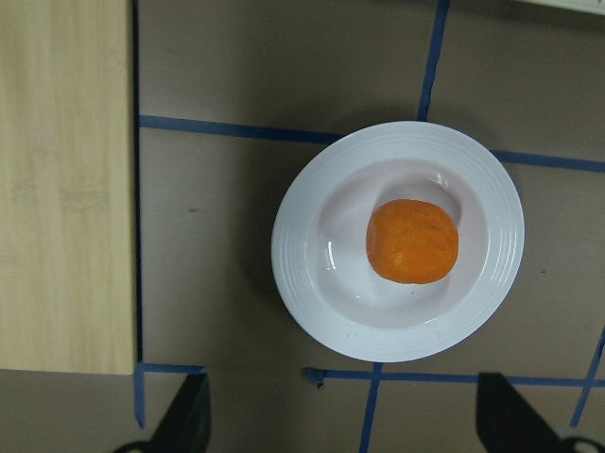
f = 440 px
Horizontally, the round plate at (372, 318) is offset from the gripper to the right.
In camera coordinates, the orange has a depth of 351 millimeters.
Centering the tool tip on the orange calls for a sideways translation of 74 millimeters right.
Counting only the direction the gripper points, the round plate is ahead of the jaw tips by 262 millimeters.
